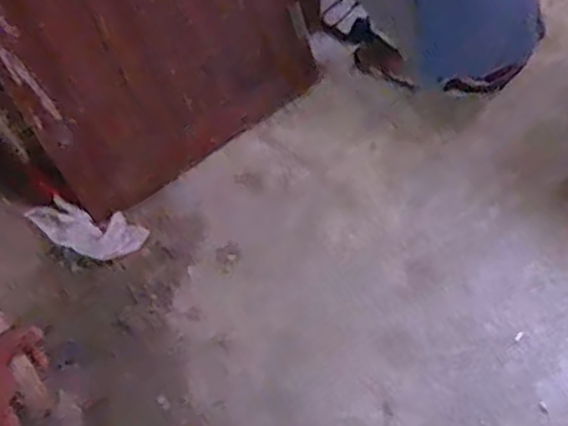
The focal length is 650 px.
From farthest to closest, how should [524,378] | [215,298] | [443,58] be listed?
1. [443,58]
2. [215,298]
3. [524,378]

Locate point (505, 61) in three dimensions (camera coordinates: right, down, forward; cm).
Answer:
(60.1, -41.0, 176.7)

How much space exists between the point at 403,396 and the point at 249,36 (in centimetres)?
105.4

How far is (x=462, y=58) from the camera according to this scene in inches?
72.11

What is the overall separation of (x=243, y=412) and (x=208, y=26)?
99.1 centimetres

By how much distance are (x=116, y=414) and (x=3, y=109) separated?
2.529 feet

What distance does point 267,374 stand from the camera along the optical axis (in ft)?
5.113

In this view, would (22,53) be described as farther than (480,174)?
No

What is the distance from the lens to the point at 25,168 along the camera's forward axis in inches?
63.90

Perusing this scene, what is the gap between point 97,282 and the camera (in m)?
1.631

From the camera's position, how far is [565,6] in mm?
2066

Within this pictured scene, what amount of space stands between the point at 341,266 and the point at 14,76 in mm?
908

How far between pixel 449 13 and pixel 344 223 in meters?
0.672

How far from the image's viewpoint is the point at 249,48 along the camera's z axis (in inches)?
72.66

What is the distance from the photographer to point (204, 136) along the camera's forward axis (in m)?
1.800

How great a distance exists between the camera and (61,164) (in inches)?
64.24

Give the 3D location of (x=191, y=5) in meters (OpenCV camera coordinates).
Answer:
(-0.237, -0.534, 1.707)

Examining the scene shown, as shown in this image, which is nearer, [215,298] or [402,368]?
[402,368]

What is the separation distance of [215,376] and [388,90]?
0.975m

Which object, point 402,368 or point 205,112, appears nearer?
point 402,368

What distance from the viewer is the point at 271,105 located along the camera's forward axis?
188.1 cm

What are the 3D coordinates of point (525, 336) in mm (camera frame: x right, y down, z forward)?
(586, 299, 1552)

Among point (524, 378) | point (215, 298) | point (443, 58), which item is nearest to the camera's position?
point (524, 378)
